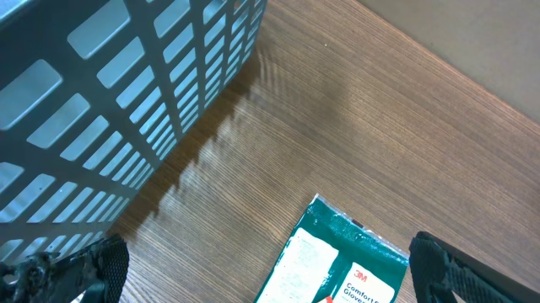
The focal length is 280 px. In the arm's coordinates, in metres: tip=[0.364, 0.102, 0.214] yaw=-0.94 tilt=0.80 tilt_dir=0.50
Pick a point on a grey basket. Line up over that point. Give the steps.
Grey basket: pixel (119, 66)
Spot straight below the gripper: (243, 246)
Gap right in the image ≈ -0.069 m
Gap up in the image ≈ 0.080 m
Image right, in the arm's axes = (cos(yaw), sin(yaw)) = (cos(-0.94), sin(-0.94)) = (0.590, -0.808)
Image up, in the arm's axes = (-sin(yaw), cos(yaw)) = (0.808, 0.590)
Move = gap right × image right + gap up × image up = -0.069 × (0.590, -0.808) + 0.080 × (0.808, 0.590) = (0.024, 0.103) m
New position = tip + move = (0.364, 0.102) + (0.024, 0.103) = (0.388, 0.205) m
Length of the move = √(0.024² + 0.103²) = 0.106 m
Lined up before moving (within 0.02 m)? 0.106 ≥ 0.02, so no
